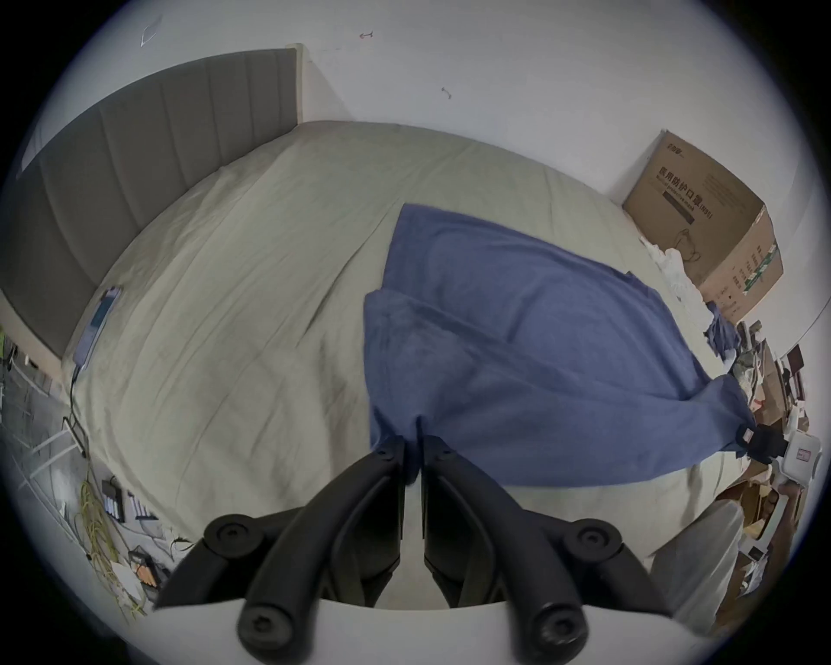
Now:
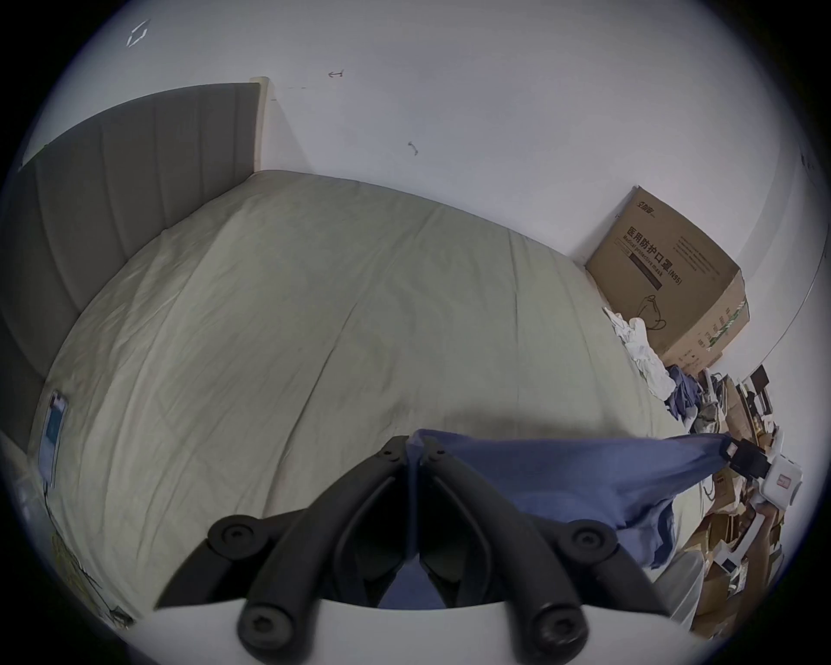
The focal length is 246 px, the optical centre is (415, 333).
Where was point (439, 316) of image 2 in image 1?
[480, 203]
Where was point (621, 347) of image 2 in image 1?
[658, 273]
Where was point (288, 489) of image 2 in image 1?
[343, 300]
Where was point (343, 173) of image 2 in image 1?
[383, 119]
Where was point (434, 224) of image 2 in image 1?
[472, 152]
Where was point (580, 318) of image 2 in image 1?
[614, 235]
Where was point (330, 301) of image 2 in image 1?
[384, 188]
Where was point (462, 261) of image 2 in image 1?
[498, 176]
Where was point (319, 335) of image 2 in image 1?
[376, 206]
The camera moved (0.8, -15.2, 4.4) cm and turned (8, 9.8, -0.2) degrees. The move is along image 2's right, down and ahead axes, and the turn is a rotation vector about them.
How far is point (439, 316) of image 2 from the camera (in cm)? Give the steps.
In image 1: (480, 203)
Lens distortion: too large to triangulate
Depth by eye ≈ 40.7 cm
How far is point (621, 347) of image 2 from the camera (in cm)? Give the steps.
In image 1: (658, 273)
Lens distortion: too large to triangulate
Depth by eye ≈ 59.0 cm
